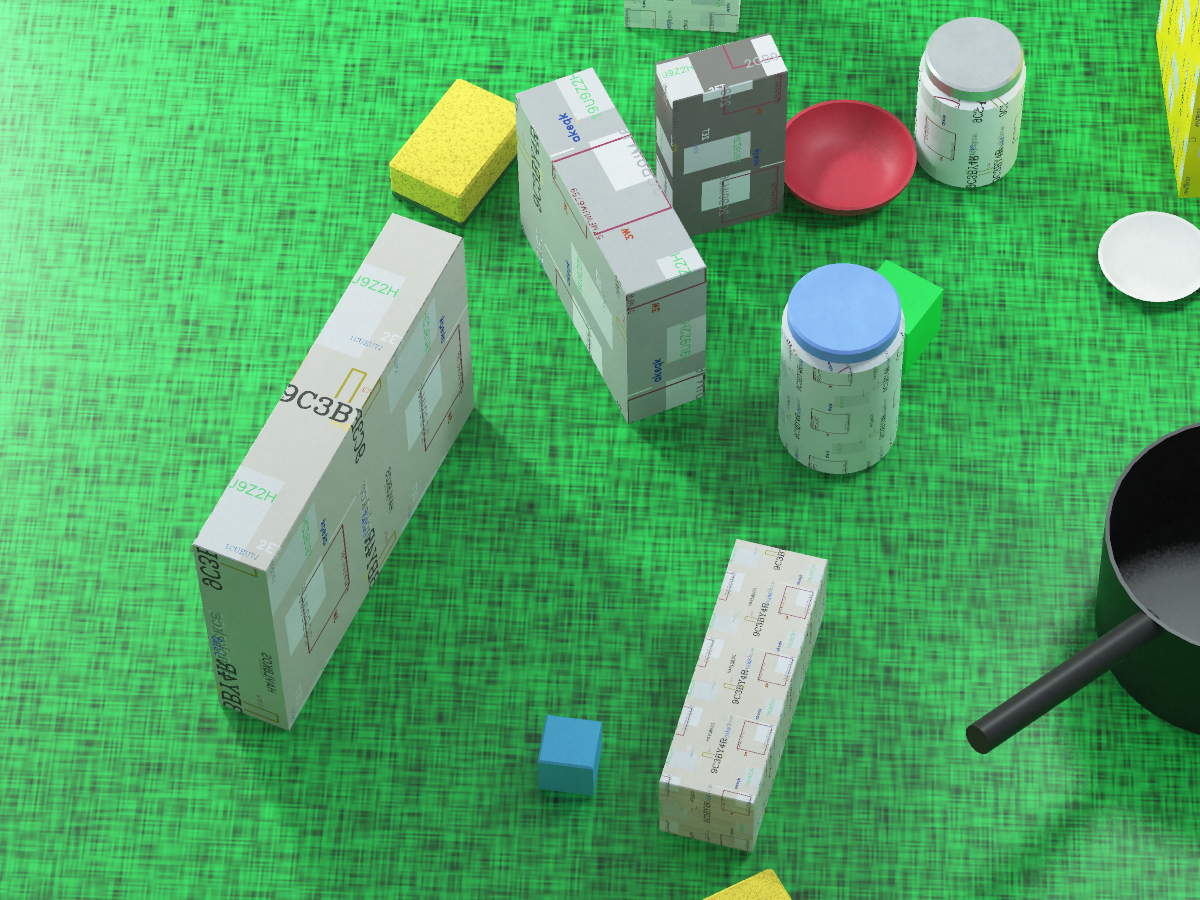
estimated depth of the box located at (337, 472) (meters) ... 2.83
estimated depth of the jar located at (840, 368) (meters) ... 2.93
the box located at (337, 472) / the spot at pixel (559, 812) distance (meters) ... 0.29
